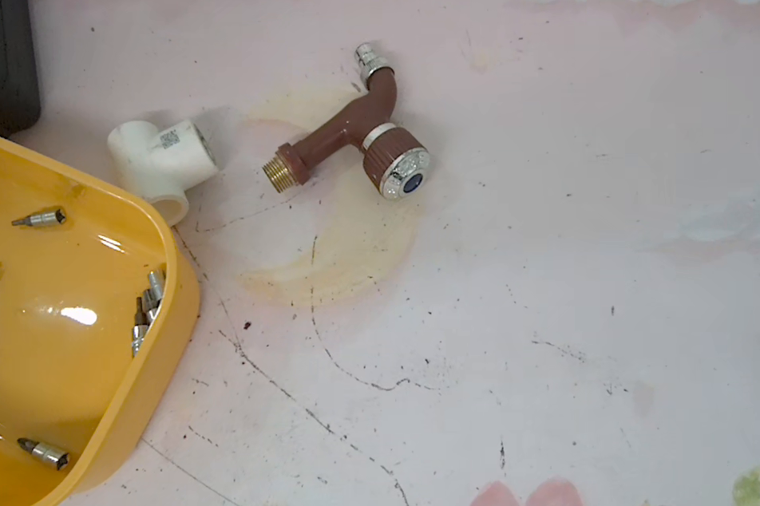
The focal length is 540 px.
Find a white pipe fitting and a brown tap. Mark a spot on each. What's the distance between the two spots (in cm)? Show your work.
White pipe fitting: pixel (164, 160), depth ≈ 33.3 cm
Brown tap: pixel (397, 160), depth ≈ 32.1 cm
Offset in the image plane ≈ 14.5 cm
Depth offset = 33.3 - 32.1 = 1.2 cm
Distance = √(offset in the image plane² + depth offset²) = √(14.5² + 1.2²) = 14.5 cm
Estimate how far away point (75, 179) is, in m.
0.297
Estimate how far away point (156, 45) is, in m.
0.404
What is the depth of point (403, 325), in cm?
32.8
